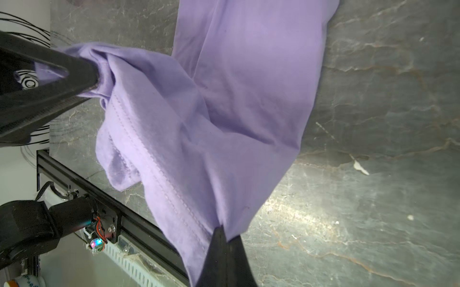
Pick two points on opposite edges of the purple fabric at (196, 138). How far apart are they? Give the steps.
Physical size ~ 23.4 cm
Edge pixels: (107, 176), (316, 88)
Size in the image = sqrt((316 - 107)**2 + (176 - 88)**2) = 227 px
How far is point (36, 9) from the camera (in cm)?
43.0
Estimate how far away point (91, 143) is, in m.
0.370
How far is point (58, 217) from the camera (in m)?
0.311
